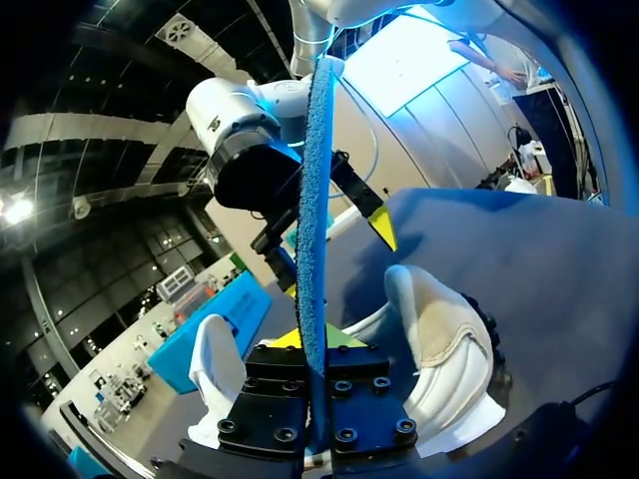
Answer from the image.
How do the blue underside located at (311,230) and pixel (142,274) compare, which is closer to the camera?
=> Looks like the blue underside located at (311,230).
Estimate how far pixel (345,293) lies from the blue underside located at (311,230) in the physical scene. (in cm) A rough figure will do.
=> Around 35 cm, point to point.
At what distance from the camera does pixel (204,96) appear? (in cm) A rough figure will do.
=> It's 22 cm away.
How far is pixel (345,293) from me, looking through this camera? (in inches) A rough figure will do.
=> Roughly 16 in.
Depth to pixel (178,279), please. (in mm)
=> The depth is 2650 mm.
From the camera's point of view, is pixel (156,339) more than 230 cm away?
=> yes
